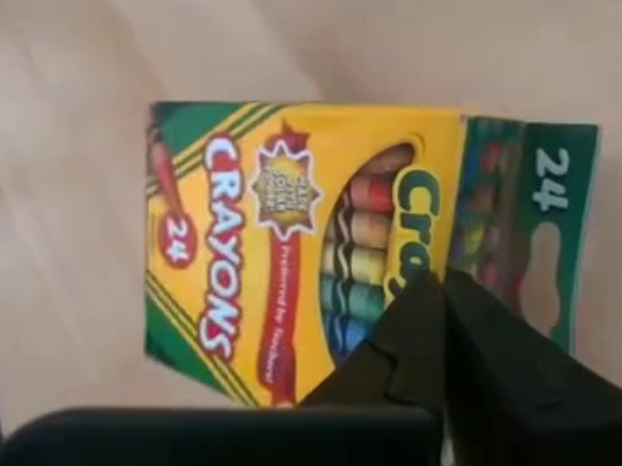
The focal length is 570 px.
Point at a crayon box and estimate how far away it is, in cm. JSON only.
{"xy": [317, 200], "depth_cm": 11.7}
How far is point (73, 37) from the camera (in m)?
0.22
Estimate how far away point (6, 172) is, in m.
0.24
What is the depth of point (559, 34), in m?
0.15
